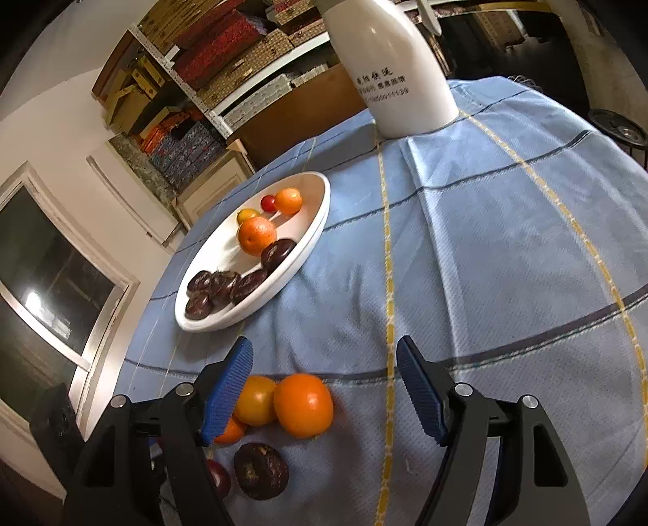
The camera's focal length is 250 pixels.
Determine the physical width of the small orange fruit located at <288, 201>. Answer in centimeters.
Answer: 4 centimeters
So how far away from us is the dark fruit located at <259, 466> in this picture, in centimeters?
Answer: 12 centimeters
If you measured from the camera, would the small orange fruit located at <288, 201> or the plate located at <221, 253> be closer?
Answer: the small orange fruit
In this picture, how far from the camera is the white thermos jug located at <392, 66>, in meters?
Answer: 0.23 meters
